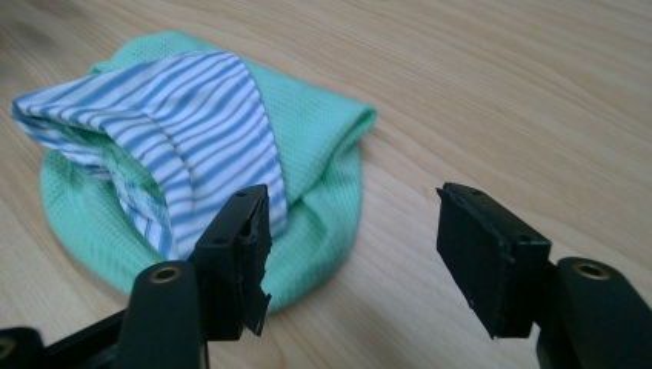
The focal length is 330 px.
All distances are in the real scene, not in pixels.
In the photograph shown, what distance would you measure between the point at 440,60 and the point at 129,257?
0.214 m

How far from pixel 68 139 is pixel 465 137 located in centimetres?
20.4

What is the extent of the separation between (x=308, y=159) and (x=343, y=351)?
0.088m

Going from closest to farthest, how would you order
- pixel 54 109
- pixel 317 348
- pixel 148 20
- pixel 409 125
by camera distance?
pixel 317 348, pixel 54 109, pixel 409 125, pixel 148 20

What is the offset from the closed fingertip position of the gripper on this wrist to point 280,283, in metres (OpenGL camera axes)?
(-0.028, -0.034, -0.030)

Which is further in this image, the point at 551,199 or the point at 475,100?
the point at 475,100

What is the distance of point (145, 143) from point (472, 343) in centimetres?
16.3

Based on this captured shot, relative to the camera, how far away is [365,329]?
136mm

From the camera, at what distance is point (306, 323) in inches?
5.38

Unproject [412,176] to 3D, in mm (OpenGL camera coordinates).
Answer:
(46, 5, -174)

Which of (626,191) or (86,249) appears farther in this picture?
(626,191)

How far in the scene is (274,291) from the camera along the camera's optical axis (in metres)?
0.141

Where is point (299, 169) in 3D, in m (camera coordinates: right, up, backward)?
(-0.013, 0.008, -0.166)

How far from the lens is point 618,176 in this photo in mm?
175

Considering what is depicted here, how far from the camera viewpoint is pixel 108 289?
0.470 ft

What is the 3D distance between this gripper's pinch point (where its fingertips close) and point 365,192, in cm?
5.8

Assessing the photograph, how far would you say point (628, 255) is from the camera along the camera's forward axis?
0.501ft

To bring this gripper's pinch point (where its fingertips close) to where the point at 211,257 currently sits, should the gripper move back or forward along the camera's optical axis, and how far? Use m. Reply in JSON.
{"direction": "back", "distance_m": 0.045}

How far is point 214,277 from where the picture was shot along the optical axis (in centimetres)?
6.9

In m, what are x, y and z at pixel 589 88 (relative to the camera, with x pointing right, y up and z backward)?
(0.168, 0.061, -0.209)

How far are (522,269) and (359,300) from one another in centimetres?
8.5

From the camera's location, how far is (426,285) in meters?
0.145

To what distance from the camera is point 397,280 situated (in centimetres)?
14.6

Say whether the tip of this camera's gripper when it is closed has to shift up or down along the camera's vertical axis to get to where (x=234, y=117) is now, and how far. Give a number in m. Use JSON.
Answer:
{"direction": "up", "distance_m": 0.043}

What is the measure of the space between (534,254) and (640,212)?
0.150 m

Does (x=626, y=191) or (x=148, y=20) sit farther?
(x=148, y=20)

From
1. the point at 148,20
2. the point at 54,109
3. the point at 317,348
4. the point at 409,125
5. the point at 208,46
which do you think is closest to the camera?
the point at 317,348
